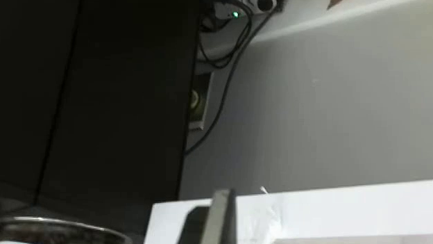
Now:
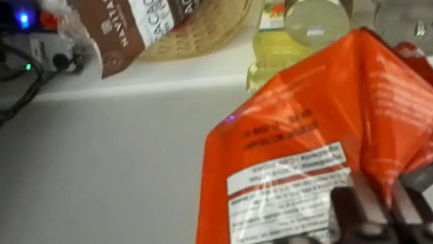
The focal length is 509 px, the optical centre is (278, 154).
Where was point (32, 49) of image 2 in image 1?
out of view
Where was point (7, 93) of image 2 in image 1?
[220, 42]
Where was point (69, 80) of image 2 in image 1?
[276, 18]
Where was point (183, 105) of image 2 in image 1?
[393, 22]
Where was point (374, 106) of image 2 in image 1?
out of view
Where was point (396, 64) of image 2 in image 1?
out of view
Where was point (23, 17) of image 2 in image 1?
out of view
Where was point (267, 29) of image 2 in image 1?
out of view
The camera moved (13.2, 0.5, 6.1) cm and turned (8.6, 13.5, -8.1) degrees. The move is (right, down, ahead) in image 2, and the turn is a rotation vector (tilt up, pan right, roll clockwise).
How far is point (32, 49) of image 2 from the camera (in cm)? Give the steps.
Same point in image 1: out of view, so can't triangulate
Depth: about 73.6 cm
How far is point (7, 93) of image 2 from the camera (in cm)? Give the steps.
Same point in image 1: (220, 42)
Lens distortion: small
Corrected for the turn = (220, 42) rotated by (-8.6, -13.5, 8.1) degrees = (108, 101)
Parallax in x = 108 - 7 = 101 px
Pixels from centre = 108 - 278 = -170 px
Depth = (focal length * move right - pixels from centre * move ahead) / parallax = (509 * 13.2 - (-170) * 6.1) / 101 = (6718.8 - (-1037)) / 101 = 7755.8 / 101 = 76.8 cm
